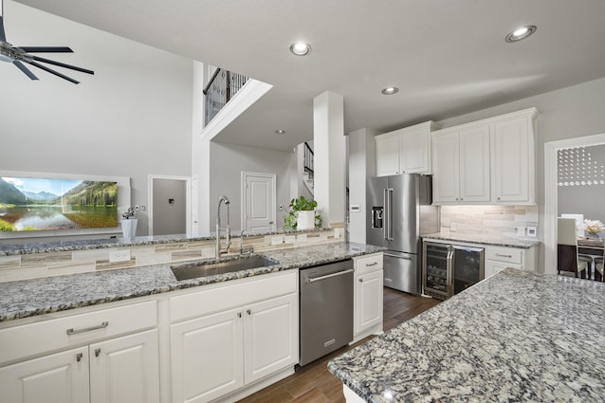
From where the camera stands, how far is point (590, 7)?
1.62m

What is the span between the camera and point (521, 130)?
2.86 metres

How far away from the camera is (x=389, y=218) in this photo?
3.71 metres

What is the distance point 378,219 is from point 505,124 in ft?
6.56

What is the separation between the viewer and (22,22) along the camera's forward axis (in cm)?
453

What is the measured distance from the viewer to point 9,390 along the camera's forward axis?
105 cm

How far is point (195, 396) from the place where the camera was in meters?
1.48

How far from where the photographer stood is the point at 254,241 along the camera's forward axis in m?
2.30

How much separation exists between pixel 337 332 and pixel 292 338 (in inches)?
17.9

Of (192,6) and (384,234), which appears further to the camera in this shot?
(384,234)

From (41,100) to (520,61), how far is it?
7377 mm

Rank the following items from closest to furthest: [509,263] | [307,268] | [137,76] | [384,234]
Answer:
[307,268] → [509,263] → [384,234] → [137,76]

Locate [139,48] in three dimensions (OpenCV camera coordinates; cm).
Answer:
(-374, -352, 557)

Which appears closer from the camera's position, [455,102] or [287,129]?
[455,102]

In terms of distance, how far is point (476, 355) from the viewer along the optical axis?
0.69 m

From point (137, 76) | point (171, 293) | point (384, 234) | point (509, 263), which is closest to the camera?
point (171, 293)

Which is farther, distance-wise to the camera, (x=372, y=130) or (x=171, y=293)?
(x=372, y=130)

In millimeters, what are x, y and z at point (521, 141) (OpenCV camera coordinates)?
(2590, -708, 2862)

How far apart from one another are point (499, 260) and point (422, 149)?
178 centimetres

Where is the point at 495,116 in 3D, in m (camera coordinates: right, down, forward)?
(2.59, -1.14, 3.24)

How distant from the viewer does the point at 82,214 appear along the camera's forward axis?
4.75m

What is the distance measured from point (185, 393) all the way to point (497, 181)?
12.5 ft

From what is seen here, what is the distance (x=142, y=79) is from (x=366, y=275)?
647cm
